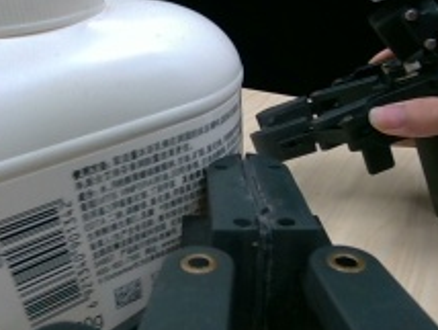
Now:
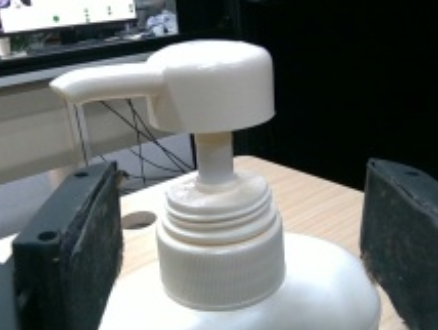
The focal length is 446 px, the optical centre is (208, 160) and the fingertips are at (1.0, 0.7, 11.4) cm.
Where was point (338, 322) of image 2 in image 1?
[174, 70]
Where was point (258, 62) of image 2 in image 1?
out of view
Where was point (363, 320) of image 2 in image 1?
[212, 74]
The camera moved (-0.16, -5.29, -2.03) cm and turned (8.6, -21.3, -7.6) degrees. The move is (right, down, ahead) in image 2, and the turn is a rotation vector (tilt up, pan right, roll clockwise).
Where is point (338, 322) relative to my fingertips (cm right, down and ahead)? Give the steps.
Same point in image 1: (174, 70)
Lens distortion: small
Corrected for the turn = (174, 70) rotated by (-8.6, 21.3, 7.6) degrees = (351, 144)
Disparity in y = 144 - 322 = -178 px
Pixels from centre = 144 - 160 = -16 px
Depth = (focal length * move down - pixels from centre * move ahead) / disparity = (446 * (-5.29) - (-16) * (-2.03)) / (-178) = (-2359.34 - 32.48) / (-178) = -2391.82 / (-178) = 13.4 cm
Right of the camera = (x - centre x) * depth / focal length = (338 - 208) * 13.4 / 446 = 3.9 cm
Down from the camera = (y - centre y) * depth / focal length = (322 - 160) * 13.4 / 446 = 4.9 cm
From the fingertips = (right, down, depth) - fingertips = (3.9, 4.9, 13.4) - (1.0, 0.7, 11.4) = (2.9, 4.2, 2.0) cm
Between the fingers? no
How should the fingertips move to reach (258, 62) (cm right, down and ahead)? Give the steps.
Same point in image 1: out of view, so can't triangulate
Depth ≈ 10.7 cm
Right of the camera = (x - centre x) * depth / focal length = (258 - 208) * 10.7 / 446 = 1.2 cm
Down from the camera = (y - centre y) * depth / focal length = (62 - 160) * 10.7 / 446 = -2.4 cm
From the fingertips = (right, down, depth) - fingertips = (1.2, -2.4, 10.7) - (1.0, 0.7, 11.4) = (0.2, -3.1, -0.7) cm
Between the fingers? no
